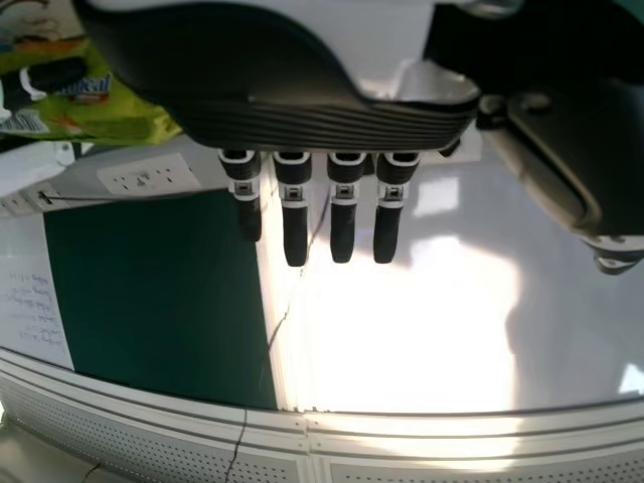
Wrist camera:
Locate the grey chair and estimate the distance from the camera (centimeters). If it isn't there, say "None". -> None
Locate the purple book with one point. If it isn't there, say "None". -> None
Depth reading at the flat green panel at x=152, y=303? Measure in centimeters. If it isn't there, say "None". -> 72.1 centimetres
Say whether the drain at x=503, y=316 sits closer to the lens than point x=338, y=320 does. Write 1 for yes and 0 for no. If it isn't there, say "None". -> None
